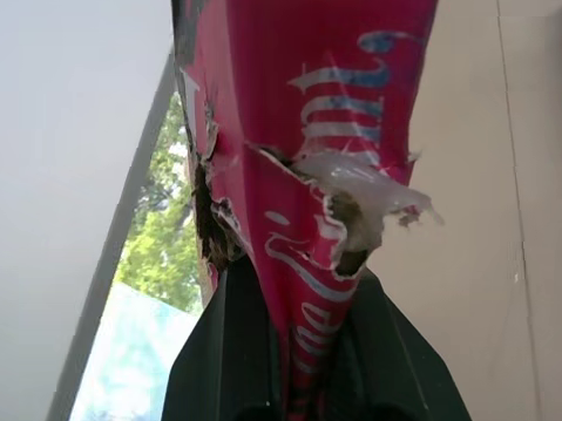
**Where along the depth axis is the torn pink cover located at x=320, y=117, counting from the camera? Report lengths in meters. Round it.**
0.06

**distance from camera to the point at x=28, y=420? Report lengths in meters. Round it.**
0.65

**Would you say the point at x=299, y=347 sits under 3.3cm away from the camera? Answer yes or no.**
No

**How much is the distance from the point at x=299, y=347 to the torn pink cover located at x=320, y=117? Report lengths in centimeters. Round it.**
3

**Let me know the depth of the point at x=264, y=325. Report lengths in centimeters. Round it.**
6

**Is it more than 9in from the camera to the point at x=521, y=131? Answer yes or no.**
Yes

